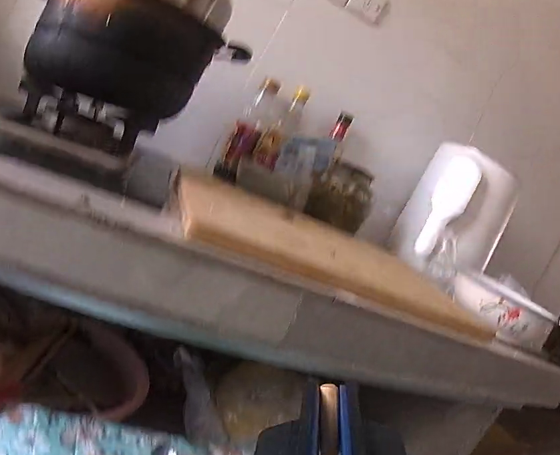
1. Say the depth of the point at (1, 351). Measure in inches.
19.8 in
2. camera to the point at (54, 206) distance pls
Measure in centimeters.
31.0 cm
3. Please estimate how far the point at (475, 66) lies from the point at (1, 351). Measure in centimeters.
123.8 cm
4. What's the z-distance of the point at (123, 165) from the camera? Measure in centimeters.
48.2 cm
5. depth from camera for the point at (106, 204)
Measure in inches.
13.6 in
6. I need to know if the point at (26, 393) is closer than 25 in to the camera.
yes
